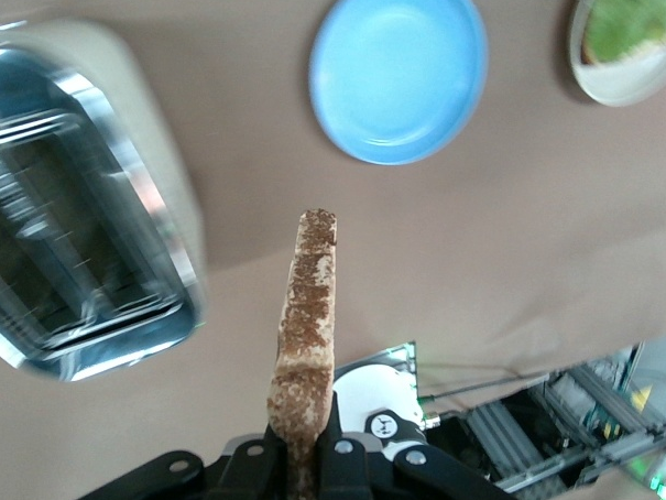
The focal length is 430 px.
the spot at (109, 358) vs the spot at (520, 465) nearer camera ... the spot at (109, 358)
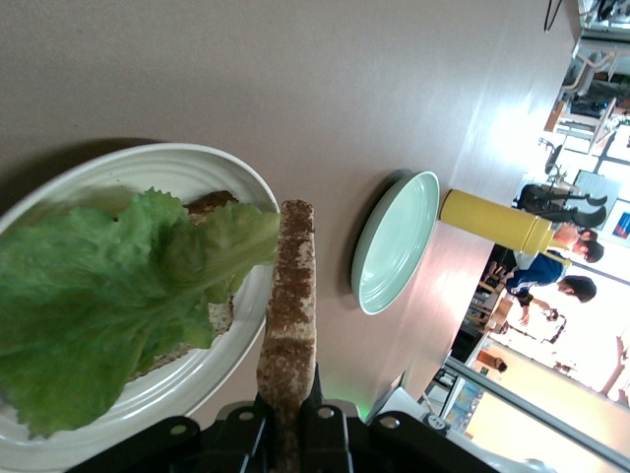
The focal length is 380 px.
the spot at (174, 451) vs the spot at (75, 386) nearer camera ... the spot at (174, 451)
